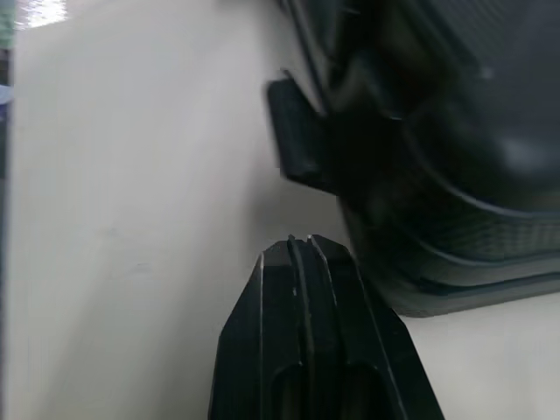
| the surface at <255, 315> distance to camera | 6.3 centimetres |
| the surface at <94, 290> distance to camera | 10.7 centimetres |
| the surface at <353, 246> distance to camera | 8.1 centimetres |
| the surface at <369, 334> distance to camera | 6.0 centimetres |
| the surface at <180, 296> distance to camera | 10.2 centimetres |
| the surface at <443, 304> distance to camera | 7.7 centimetres |
